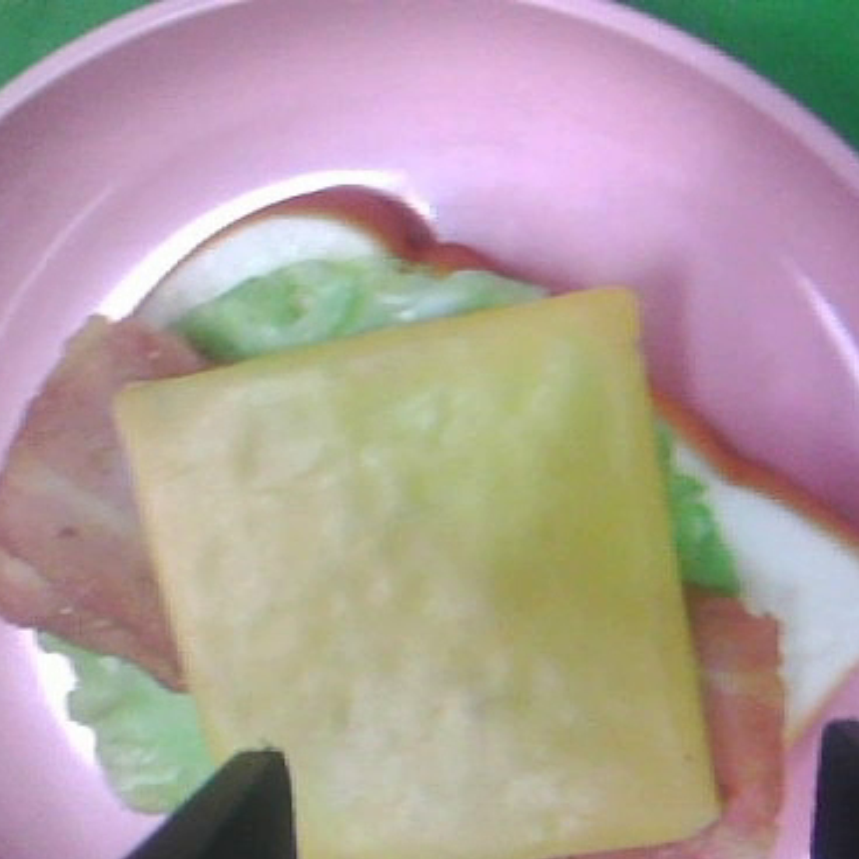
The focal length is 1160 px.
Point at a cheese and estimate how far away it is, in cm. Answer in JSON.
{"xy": [404, 524], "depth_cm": 18.8}
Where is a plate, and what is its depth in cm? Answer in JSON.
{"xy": [570, 138], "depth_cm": 18.8}
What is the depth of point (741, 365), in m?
0.196
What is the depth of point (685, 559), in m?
0.187
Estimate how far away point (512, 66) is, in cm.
18.1
